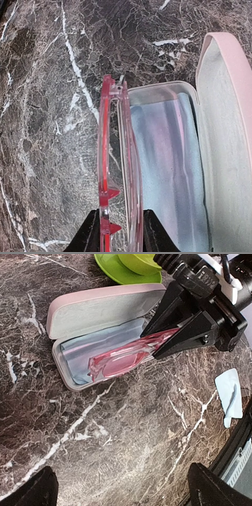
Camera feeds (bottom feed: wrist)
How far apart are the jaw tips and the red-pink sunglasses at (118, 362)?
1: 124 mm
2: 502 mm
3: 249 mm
1
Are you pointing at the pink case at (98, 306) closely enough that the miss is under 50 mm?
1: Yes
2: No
2
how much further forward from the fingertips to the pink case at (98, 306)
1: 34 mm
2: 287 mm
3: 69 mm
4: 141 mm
4
